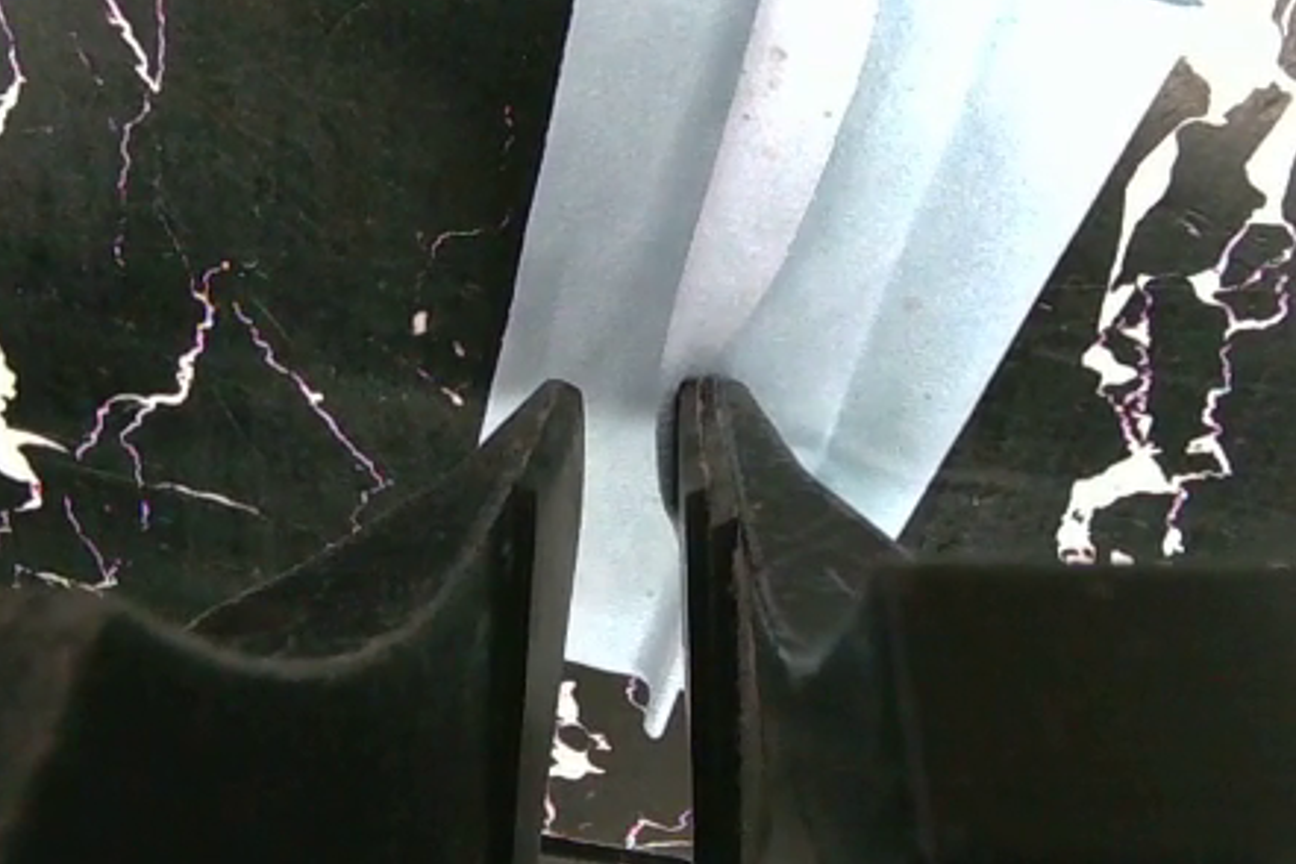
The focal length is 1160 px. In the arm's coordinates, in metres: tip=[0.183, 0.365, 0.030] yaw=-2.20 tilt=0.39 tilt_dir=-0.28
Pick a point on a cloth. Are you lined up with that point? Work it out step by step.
Cloth: pixel (900, 145)
Spot straight below the gripper: (646, 342)
Error right in the picture ≈ 0.032 m
Error up in the picture ≈ 0.031 m
Picture right, in the arm's axes = (cos(yaw), sin(yaw)) = (cos(-2.20), sin(-2.20)) = (-0.589, -0.808)
Picture up, in the arm's axes = (-sin(yaw), cos(yaw)) = (0.808, -0.589)
Move = error right * picture right + error up * picture up = 0.032 * (-0.589, -0.808) + 0.031 * (0.808, -0.589) = (0.006, -0.044) m
Target = tip + move = (0.183, 0.365) + (0.006, -0.044) = (0.189, 0.321) m
Length of the move = sqrt(0.006^2 + (-0.044)^2) = 0.044 m
Lined up (within 0.02 m)? 0.044 >= 0.02, so no
